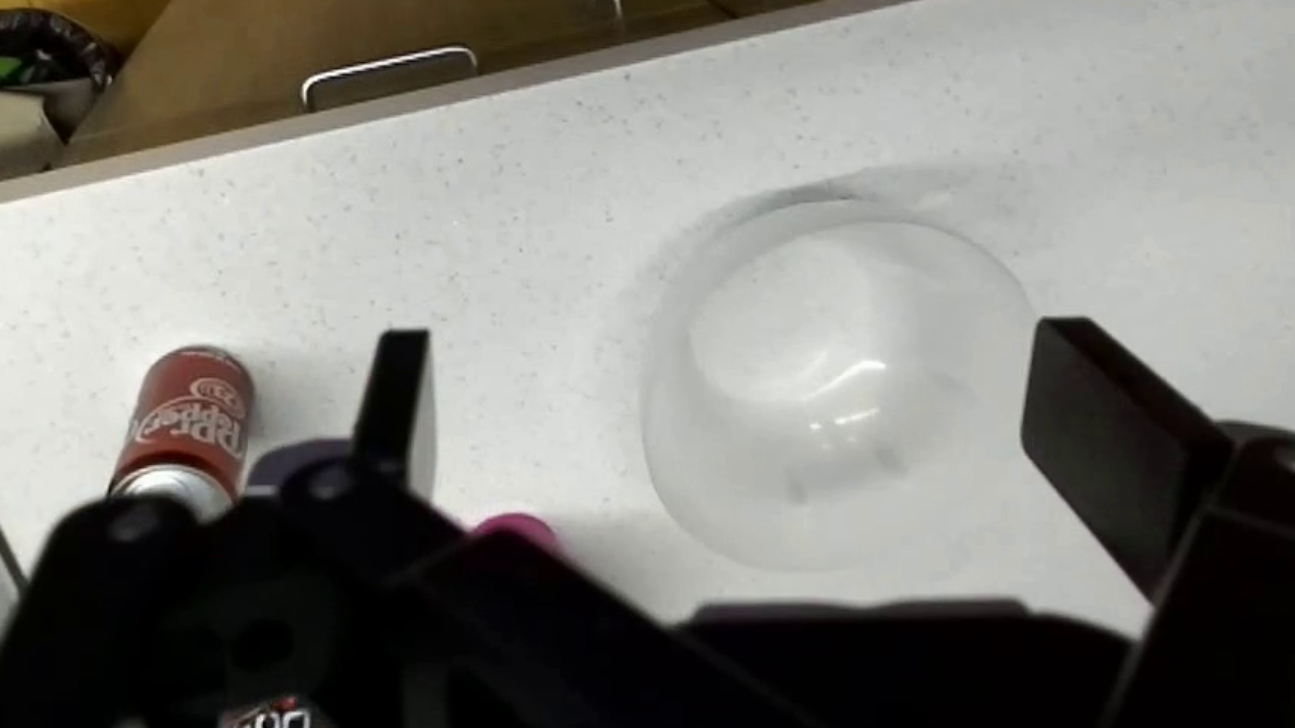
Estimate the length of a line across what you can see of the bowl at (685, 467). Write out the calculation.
Real size ≈ 20.9 cm
Edges: (792, 571), (864, 203)
Size in pixels = √((864 − 792)² + (571 − 203)²) = 375 px
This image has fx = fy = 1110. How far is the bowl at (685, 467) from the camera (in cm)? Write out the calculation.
Distance = focal length × real size / size in pixels = 1110 × 20.9 / 375 = 61.9 cm
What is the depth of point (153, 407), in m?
0.53
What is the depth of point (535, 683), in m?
0.08
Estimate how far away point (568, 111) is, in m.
0.54
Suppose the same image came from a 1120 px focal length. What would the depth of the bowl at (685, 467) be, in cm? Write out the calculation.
Distance = focal length × real size / size in pixels = 1120 × 20.9 / 375 = 62.4 cm
